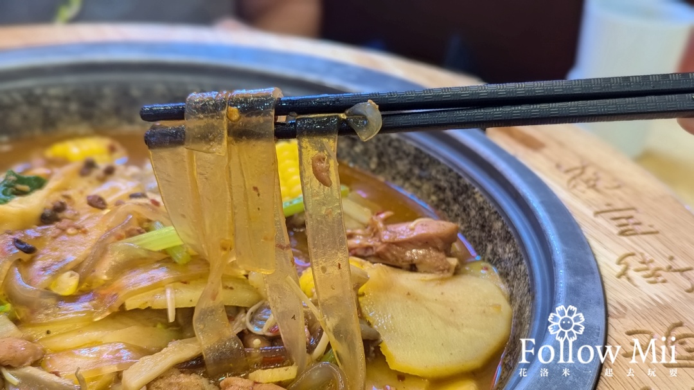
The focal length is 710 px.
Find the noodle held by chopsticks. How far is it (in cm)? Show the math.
Pixel: (265, 198)
Endpoints: (243, 92), (300, 371)
Apparent size = √((300 − 243)² + (371 − 92)²) = 285 px
True size ≈ 9.6 cm
Distance from the camera = focal length × true size / apparent size = 710 × 9.6 / 285 = 23.9 cm
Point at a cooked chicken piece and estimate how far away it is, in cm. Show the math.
Pixel: (407, 244)
Endpoints: (347, 239), (450, 247)
Apparent size = √((450 − 347)² + (247 − 239)²) = 103 px
True size ≈ 4.3 cm
Distance from the camera = focal length × true size / apparent size = 710 × 4.3 / 103 = 29.6 cm
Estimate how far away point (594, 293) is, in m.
0.246
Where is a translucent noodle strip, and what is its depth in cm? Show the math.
Pixel: (213, 230)
Endpoints: (206, 95), (220, 374)
Apparent size = √((220 − 206)² + (374 − 95)²) = 279 px
True size ≈ 9.8 cm
Distance from the camera = focal length × true size / apparent size = 710 × 9.8 / 279 = 24.9 cm
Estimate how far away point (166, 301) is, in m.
0.262
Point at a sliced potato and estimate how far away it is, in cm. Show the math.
Pixel: (434, 320)
Endpoints: (359, 303), (508, 336)
Apparent size = √((508 − 359)² + (336 − 303)²) = 153 px
True size ≈ 5.8 cm
Distance from the camera = focal length × true size / apparent size = 710 × 5.8 / 153 = 26.9 cm
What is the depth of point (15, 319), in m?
0.261
